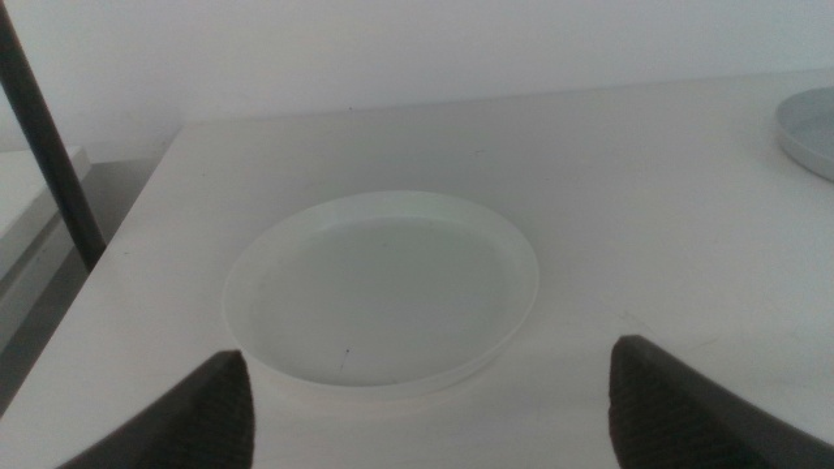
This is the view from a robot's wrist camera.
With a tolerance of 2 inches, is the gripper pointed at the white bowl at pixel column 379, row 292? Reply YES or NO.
NO
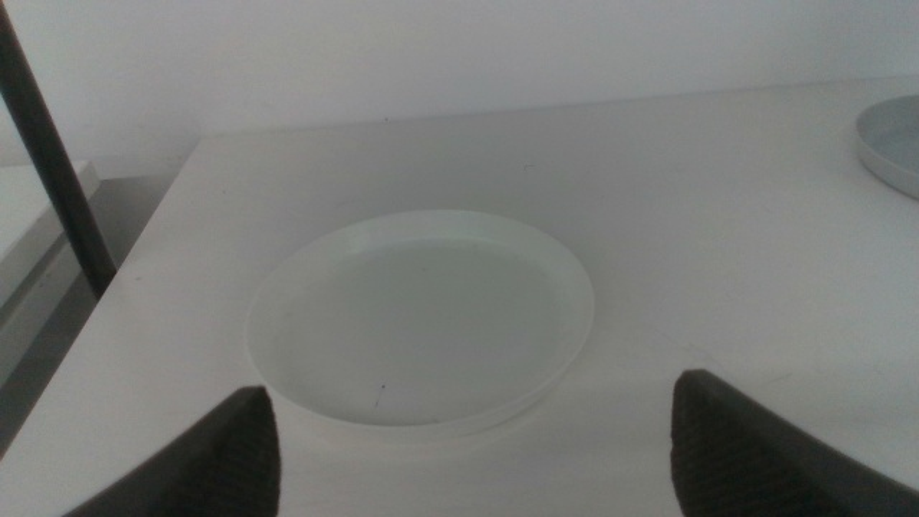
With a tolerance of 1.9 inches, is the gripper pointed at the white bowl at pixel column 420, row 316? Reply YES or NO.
NO
